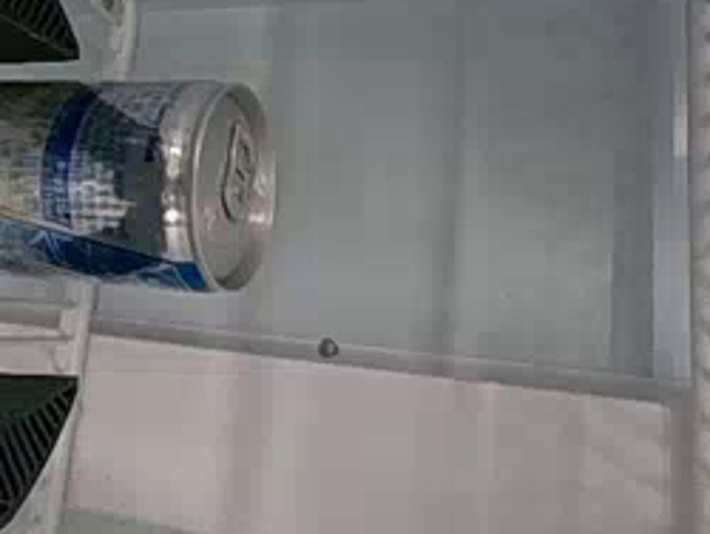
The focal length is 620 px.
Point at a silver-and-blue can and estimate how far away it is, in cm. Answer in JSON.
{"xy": [9, 180], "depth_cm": 14.2}
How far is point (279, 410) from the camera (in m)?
0.283
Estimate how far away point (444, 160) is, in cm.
30.1
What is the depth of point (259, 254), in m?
0.167
